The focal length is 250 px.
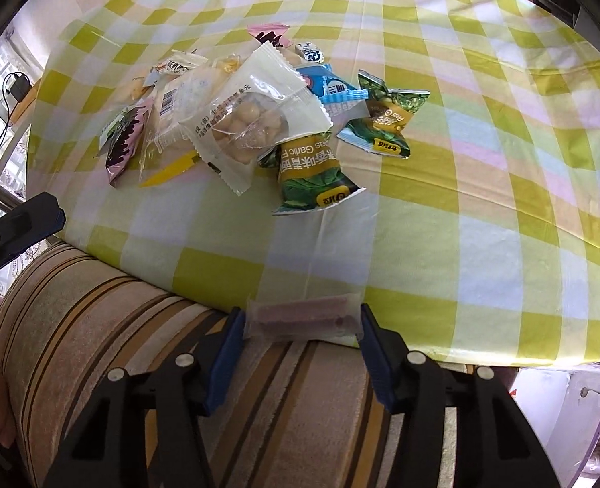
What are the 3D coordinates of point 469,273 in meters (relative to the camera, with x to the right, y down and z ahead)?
(0.102, 0.017, 0.122)

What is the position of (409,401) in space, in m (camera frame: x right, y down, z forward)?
(0.034, 0.048, 0.059)

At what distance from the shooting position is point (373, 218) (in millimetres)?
139

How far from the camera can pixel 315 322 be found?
4.31 inches

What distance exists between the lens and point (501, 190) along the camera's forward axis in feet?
0.451

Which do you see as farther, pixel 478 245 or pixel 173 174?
pixel 173 174

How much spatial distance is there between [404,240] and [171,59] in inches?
10.88

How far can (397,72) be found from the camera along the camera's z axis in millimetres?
189

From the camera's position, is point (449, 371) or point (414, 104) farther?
point (414, 104)

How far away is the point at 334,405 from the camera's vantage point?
3.46 inches

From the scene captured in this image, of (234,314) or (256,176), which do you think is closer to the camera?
(234,314)

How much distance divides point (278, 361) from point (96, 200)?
22.0 cm

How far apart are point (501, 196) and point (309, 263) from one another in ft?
0.501

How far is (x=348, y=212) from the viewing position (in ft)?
0.467

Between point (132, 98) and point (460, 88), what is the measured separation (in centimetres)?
37.7

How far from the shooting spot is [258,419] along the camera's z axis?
8.0 cm

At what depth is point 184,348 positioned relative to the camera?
10.3 centimetres

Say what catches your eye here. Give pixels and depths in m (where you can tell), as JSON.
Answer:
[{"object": "pinkish bar", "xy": [302, 320], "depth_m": 0.110}, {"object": "clear plastic container", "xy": [563, 408]}]
